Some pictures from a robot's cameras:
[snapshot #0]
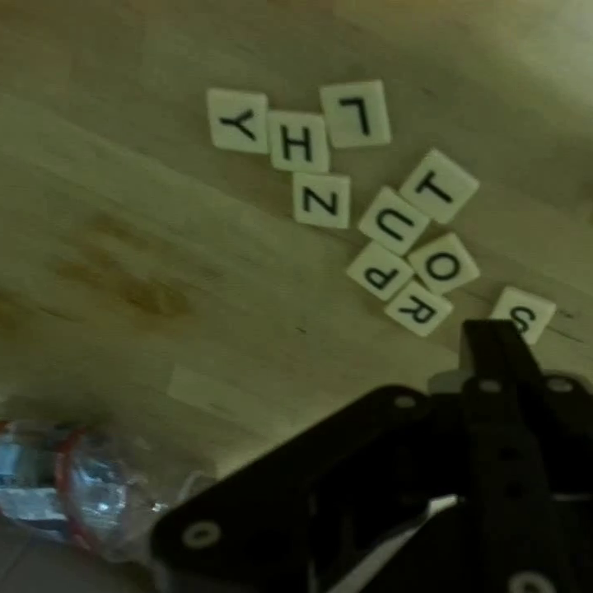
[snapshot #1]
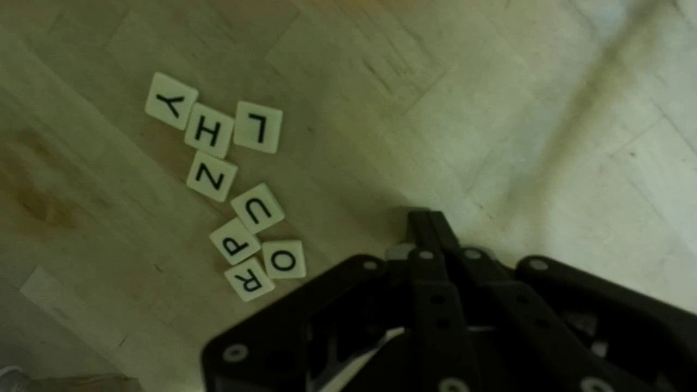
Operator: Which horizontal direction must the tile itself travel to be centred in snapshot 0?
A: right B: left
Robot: B
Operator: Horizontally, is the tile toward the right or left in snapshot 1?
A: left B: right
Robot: A
